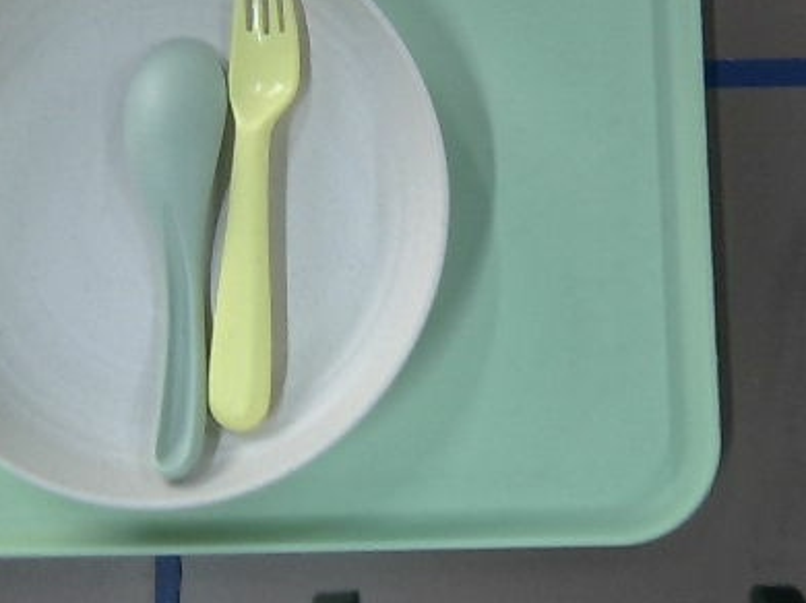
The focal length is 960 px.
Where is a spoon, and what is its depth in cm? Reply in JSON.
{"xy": [176, 102], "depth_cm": 33.2}
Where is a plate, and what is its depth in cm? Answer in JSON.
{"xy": [7, 236], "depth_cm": 33.9}
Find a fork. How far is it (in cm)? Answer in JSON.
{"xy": [263, 36], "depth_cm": 33.0}
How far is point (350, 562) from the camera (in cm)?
33.9
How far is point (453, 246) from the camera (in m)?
0.337
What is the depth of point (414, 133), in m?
0.321
